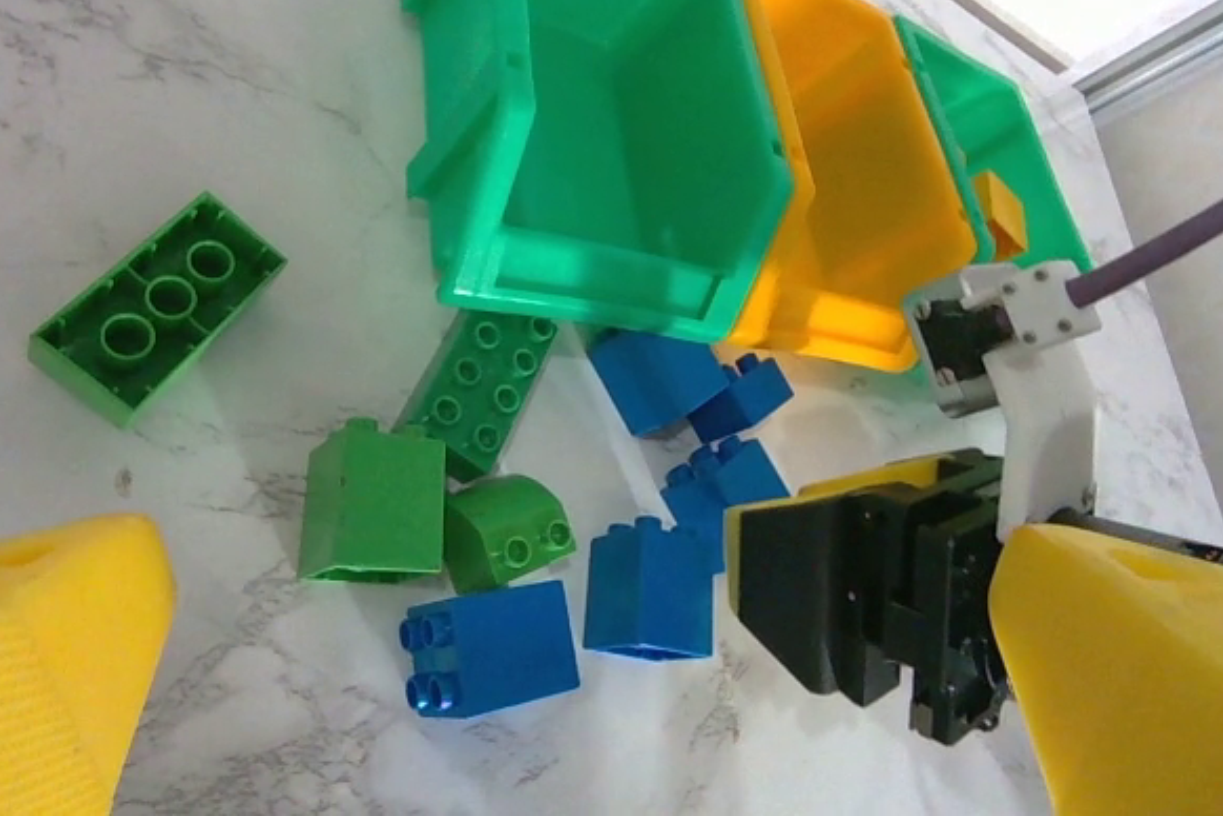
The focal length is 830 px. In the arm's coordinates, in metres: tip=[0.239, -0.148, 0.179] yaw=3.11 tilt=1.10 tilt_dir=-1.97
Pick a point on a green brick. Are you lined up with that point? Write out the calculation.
Green brick: pixel (152, 312)
Where the gripper would land, going straight down: (219, 648)
Error right in the picture ≈ -0.039 m
Error up in the picture ≈ 0.082 m
Picture right, in the arm's axes = (cos(yaw), sin(yaw)) = (cos(3.11), sin(3.11)) = (-1.000, 0.032)
Picture up, in the arm's axes = (-sin(yaw), cos(yaw)) = (-0.032, -1.000)
Move = error right * picture right + error up * picture up = -0.039 * (-1.000, 0.032) + 0.082 * (-0.032, -1.000) = (0.036, -0.083) m
Goal = tip + move = (0.239, -0.148) + (0.036, -0.083) = (0.275, -0.231) m
Length of the move = sqrt(0.036^2 + (-0.083)^2) = 0.090 m
Lined up (within 0.02 m)? 0.090 >= 0.02, so no
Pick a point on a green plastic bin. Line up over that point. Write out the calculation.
Green plastic bin: pixel (602, 175)
Where the gripper would land, going straight down: (219, 648)
Error right in the picture ≈ 0.121 m
Error up in the picture ≈ 0.201 m
Picture right, in the arm's axes = (cos(yaw), sin(yaw)) = (cos(3.11), sin(3.11)) = (-1.000, 0.032)
Picture up, in the arm's axes = (-sin(yaw), cos(yaw)) = (-0.032, -1.000)
Move = error right * picture right + error up * picture up = 0.121 * (-1.000, 0.032) + 0.201 * (-0.032, -1.000) = (-0.127, -0.197) m
Goal = tip + move = (0.239, -0.148) + (-0.127, -0.197) = (0.112, -0.345) m
Length of the move = sqrt((-0.127)^2 + (-0.197)^2) = 0.234 m
Already lined up (within 0.02 m)? 0.234 >= 0.02, so no
